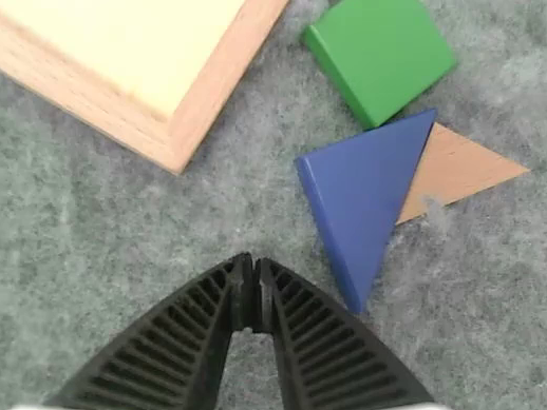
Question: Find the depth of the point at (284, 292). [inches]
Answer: 4.5 inches

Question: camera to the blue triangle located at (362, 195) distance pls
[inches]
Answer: 5.4 inches

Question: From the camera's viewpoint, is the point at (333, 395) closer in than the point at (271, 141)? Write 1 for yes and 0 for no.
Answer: 1

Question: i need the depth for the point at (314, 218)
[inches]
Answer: 5.6 inches

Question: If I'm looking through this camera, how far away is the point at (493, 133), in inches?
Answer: 6.1 inches

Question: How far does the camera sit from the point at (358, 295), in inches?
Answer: 5.4 inches

